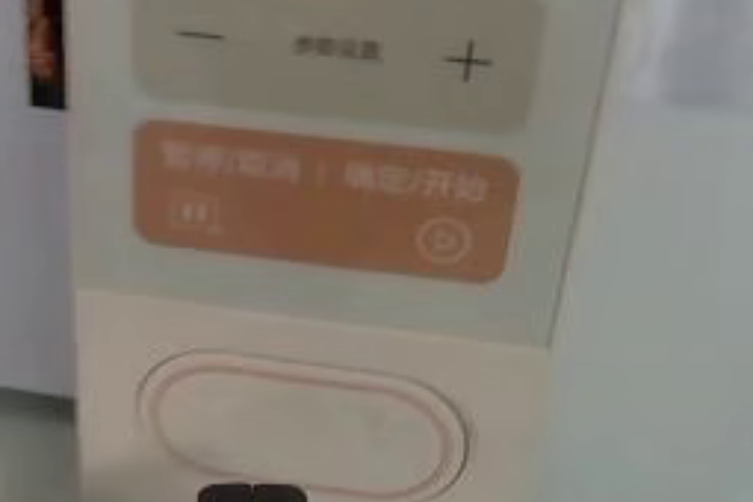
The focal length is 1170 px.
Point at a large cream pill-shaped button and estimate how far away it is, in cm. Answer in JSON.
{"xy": [349, 432], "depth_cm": 20.3}
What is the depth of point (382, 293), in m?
0.188
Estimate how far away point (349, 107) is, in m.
0.174
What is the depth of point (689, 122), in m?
0.422
